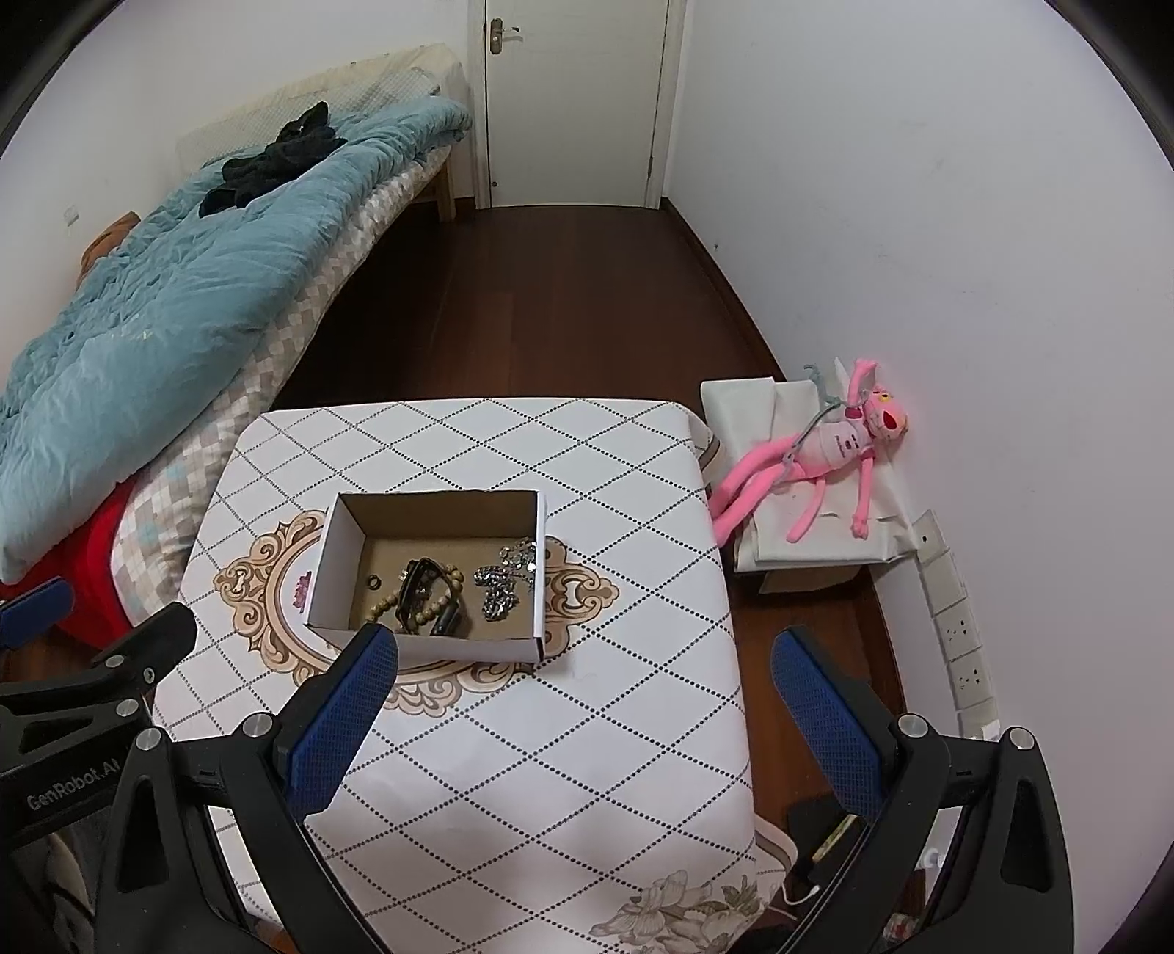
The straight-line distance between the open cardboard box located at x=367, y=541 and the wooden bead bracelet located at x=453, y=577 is 3.9 in.
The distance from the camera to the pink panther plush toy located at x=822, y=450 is 29.2 in.
